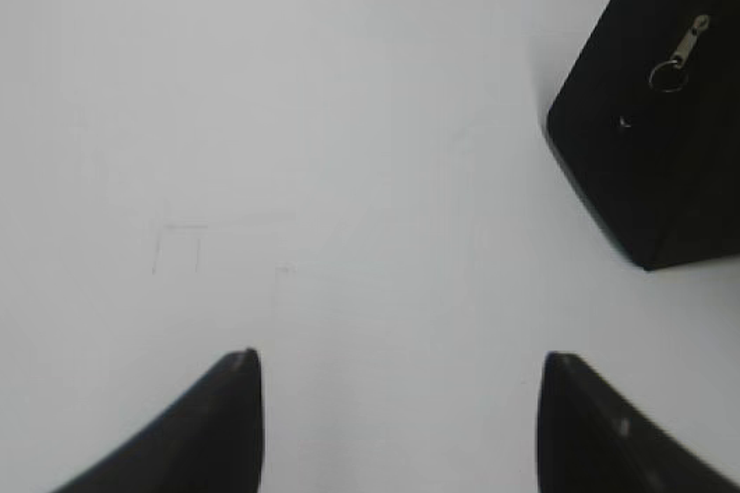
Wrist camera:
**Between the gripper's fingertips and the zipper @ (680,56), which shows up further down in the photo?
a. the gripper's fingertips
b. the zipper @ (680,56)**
a

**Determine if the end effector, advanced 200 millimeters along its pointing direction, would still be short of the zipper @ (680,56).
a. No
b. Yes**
b

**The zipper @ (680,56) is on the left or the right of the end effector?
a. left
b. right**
b

